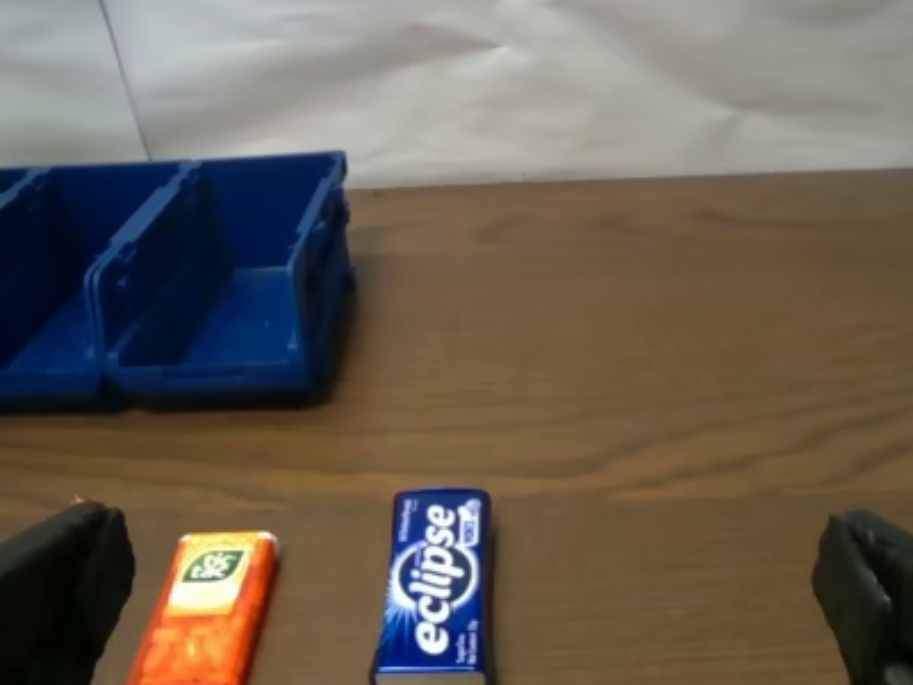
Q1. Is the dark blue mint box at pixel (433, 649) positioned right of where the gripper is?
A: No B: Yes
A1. A: No

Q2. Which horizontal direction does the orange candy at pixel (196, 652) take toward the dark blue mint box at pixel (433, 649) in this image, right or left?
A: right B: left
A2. A: right

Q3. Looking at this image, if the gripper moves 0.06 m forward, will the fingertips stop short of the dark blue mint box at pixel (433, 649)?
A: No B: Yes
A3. B: Yes

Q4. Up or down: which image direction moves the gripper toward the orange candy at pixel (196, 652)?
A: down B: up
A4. A: down

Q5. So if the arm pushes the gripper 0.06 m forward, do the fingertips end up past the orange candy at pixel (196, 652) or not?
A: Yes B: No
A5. B: No

